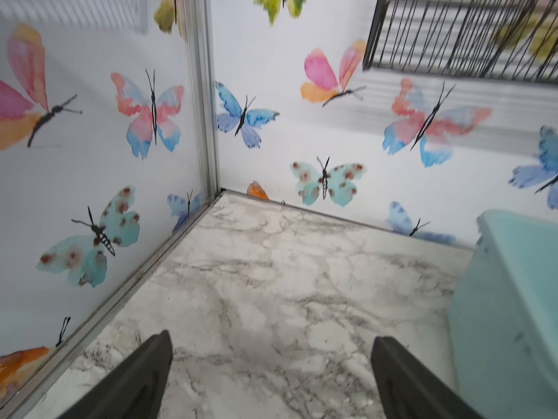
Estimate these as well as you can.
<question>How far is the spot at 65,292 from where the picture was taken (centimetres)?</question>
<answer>The depth is 28.0 cm.</answer>
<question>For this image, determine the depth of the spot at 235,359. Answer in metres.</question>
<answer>I'd say 0.249 m.</answer>
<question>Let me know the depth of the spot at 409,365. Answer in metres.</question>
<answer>About 0.074 m.</answer>
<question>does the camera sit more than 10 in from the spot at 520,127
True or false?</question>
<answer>True.</answer>
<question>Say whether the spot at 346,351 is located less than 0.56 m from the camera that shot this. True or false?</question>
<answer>True.</answer>
